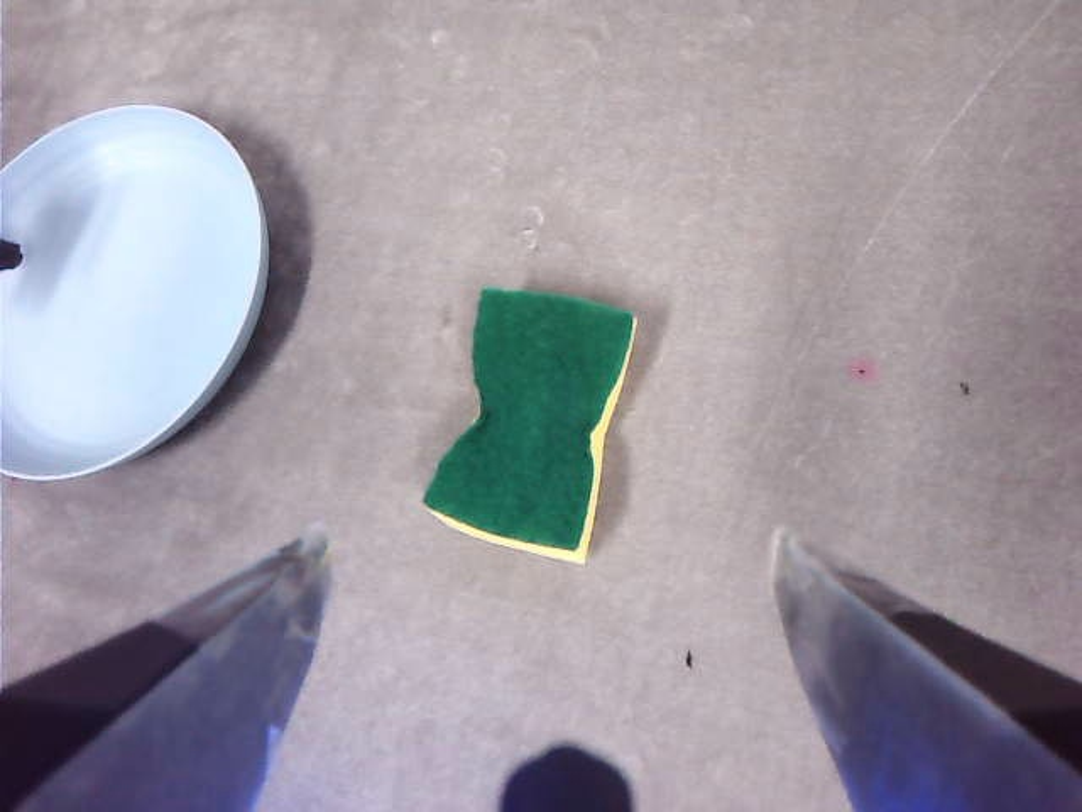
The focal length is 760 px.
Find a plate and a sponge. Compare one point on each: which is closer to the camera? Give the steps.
Plate: at (132, 212), depth ≈ 41.3 cm
Sponge: at (516, 482), depth ≈ 29.5 cm
Depths: 29.5 < 41.3
Closer: sponge
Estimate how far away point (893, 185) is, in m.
0.32
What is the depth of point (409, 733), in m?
0.31
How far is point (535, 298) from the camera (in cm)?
31.3
